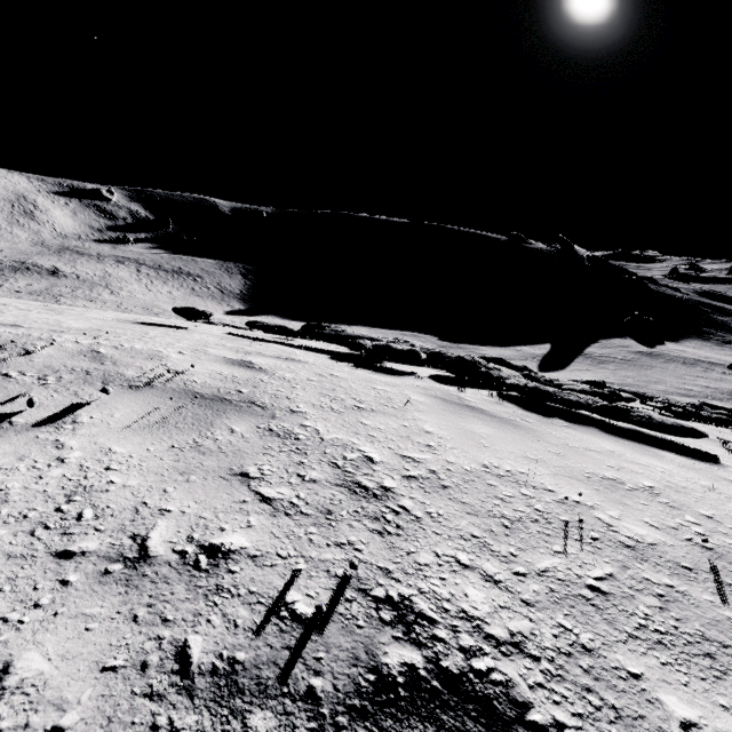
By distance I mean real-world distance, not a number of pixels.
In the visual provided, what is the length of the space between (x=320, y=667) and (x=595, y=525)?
5.56ft

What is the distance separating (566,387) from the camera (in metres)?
7.79

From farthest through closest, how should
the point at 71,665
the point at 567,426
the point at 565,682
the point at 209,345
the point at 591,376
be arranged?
1. the point at 591,376
2. the point at 209,345
3. the point at 567,426
4. the point at 565,682
5. the point at 71,665

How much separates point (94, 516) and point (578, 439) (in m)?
3.78

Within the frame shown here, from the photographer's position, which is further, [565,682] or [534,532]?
[534,532]

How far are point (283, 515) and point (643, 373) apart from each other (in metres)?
54.4

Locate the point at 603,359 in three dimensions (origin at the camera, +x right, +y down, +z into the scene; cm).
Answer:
(3283, -87, 5062)

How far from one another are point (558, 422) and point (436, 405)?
1.53 meters

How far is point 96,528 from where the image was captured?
4.36 ft

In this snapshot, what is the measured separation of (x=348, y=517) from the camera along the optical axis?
65.6 inches

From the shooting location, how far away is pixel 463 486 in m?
2.14

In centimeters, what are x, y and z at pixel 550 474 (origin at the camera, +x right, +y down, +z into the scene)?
(128, 75, 254)

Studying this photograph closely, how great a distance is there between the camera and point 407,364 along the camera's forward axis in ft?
26.2

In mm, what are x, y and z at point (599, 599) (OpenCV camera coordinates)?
(938, 938, 1468)

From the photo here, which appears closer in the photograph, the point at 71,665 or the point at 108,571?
the point at 71,665

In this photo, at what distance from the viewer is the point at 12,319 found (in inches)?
163

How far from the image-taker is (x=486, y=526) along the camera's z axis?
180 centimetres

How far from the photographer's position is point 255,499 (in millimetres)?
1664

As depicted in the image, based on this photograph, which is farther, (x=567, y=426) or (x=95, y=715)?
(x=567, y=426)

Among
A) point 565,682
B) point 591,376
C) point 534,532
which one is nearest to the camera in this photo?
point 565,682

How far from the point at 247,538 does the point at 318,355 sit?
4942 millimetres

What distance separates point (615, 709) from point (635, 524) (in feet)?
4.35

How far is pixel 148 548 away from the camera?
129 centimetres
